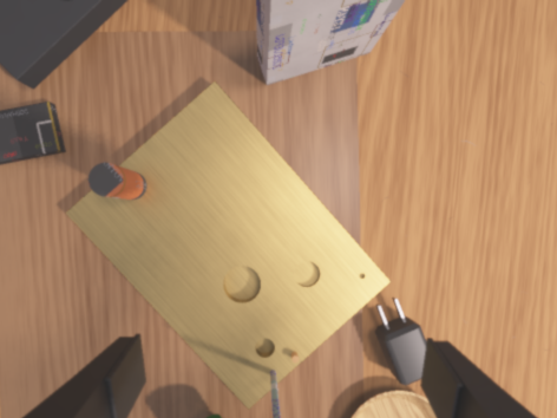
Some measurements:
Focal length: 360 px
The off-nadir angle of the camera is 3 deg.
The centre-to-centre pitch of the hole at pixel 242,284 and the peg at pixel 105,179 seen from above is 9.9 cm.
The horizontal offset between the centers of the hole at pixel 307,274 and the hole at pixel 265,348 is 5.9 cm.
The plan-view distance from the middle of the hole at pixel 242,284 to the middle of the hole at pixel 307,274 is 4.5 cm.
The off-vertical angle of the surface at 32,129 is 90 deg.
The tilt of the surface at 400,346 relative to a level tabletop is 0 deg.
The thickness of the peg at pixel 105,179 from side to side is 1.9 cm.
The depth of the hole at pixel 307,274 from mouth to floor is 0.5 cm.
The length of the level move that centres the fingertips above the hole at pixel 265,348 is 5.1 cm.
